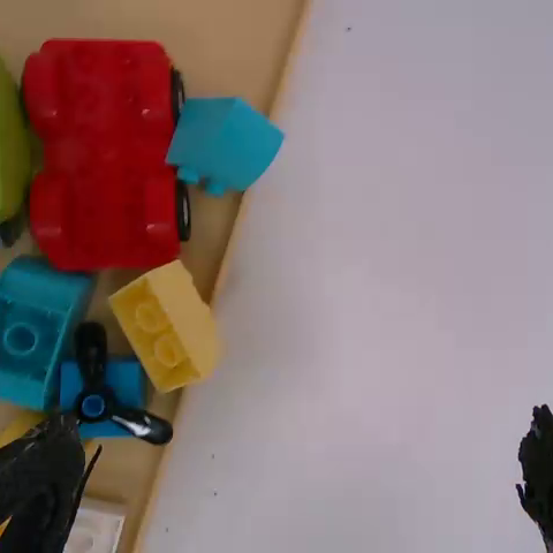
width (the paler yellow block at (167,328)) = 3.8 centimeters.
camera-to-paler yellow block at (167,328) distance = 18.7 centimeters.
